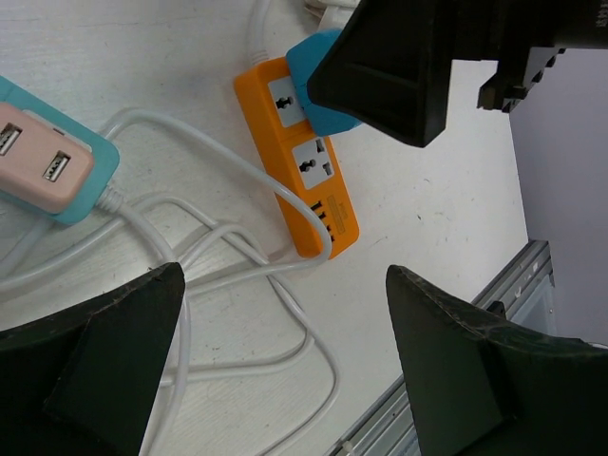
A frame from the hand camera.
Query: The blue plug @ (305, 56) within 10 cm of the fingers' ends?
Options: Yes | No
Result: No
